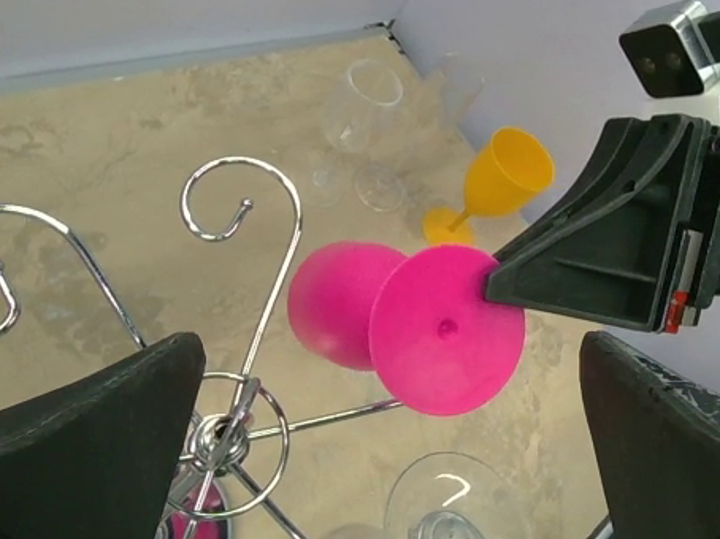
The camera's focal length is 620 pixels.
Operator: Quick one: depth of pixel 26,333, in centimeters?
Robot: about 55.0 centimeters
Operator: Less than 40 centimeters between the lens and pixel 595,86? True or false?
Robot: false
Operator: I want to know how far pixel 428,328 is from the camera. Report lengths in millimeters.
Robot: about 265 millimeters
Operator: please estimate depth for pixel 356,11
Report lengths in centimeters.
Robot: about 90.0 centimeters
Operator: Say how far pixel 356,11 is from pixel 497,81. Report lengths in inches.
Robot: about 9.2 inches
